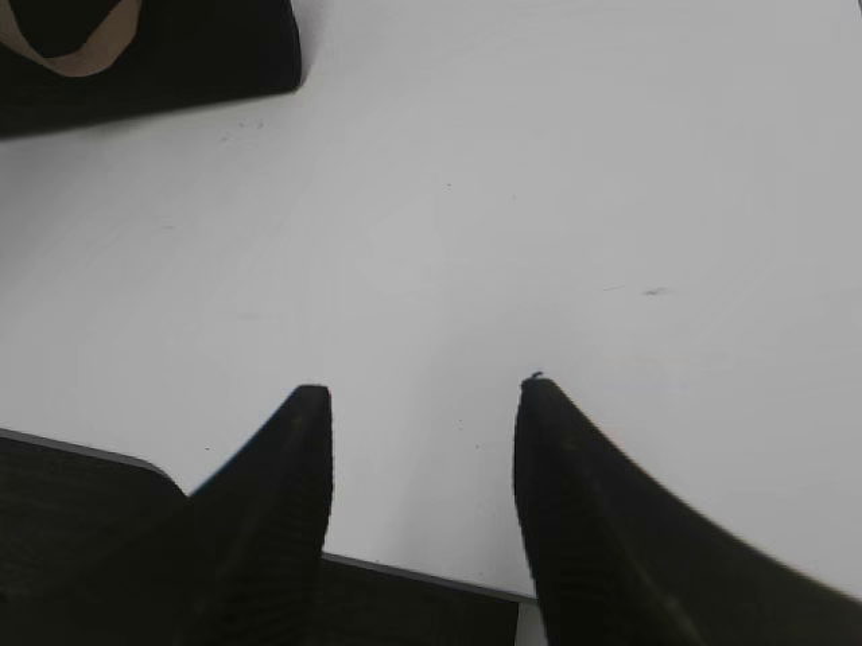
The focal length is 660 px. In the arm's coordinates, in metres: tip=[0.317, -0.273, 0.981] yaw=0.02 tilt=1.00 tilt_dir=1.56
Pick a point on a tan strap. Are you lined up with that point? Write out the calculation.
Tan strap: pixel (89, 62)
Where the gripper would land, going straight down: (402, 614)
Error right in the image ≈ -0.190 m
Error up in the image ≈ 0.298 m
Image right, in the arm's axes = (cos(yaw), sin(yaw)) = (cos(0.02), sin(0.02)) = (1.000, 0.020)
Image up, in the arm's axes = (-sin(yaw), cos(yaw)) = (-0.020, 1.000)
Move = error right × image right + error up × image up = -0.190 × (1.000, 0.020) + 0.298 × (-0.020, 1.000) = (-0.196, 0.294) m
Target = tip + move = (0.317, -0.273) + (-0.196, 0.294) = (0.121, 0.021) m
Length of the move = √((-0.196)² + 0.294²) = 0.353 m
Lined up (within 0.02 m)? 0.353 ≥ 0.02, so no
